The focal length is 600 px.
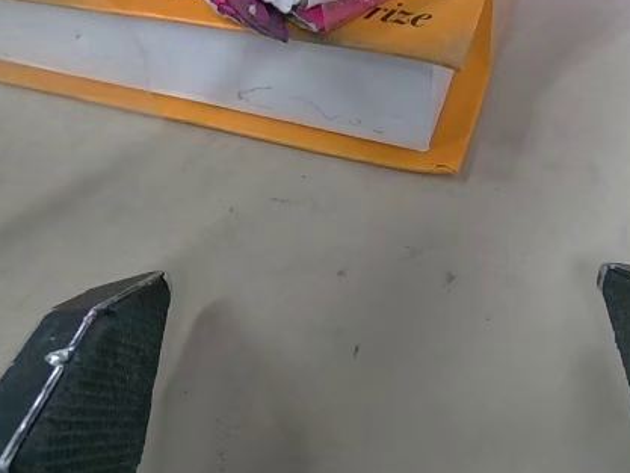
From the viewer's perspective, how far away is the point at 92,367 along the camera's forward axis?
72mm

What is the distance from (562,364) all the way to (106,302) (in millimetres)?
76

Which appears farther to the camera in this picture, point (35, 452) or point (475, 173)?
point (475, 173)

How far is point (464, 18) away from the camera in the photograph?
4.62 inches

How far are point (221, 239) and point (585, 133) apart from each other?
0.09m

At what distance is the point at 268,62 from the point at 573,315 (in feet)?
0.27

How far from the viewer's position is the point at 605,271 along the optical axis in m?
0.10

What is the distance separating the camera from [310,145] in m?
0.14

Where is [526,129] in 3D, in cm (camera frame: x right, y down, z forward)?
(4.9, -2.5, 13.7)

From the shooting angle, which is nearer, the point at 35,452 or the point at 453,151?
the point at 35,452

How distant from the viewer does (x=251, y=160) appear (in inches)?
5.36

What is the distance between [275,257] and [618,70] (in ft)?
0.33

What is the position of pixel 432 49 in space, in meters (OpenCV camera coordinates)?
(0.023, -0.036, 0.114)

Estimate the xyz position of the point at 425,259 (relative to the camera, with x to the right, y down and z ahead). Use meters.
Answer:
(0.022, 0.004, 0.118)

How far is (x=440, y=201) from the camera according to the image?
126 mm

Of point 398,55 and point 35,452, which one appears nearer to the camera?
point 35,452

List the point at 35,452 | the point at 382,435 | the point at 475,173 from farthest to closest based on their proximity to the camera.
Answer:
1. the point at 475,173
2. the point at 382,435
3. the point at 35,452

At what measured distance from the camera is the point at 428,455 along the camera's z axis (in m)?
0.10

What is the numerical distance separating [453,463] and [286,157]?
0.07 m

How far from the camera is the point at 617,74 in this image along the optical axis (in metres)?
0.15

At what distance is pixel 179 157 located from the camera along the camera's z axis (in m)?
0.14

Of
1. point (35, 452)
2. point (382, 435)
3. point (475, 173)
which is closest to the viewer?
point (35, 452)

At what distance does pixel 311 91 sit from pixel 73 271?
0.06m
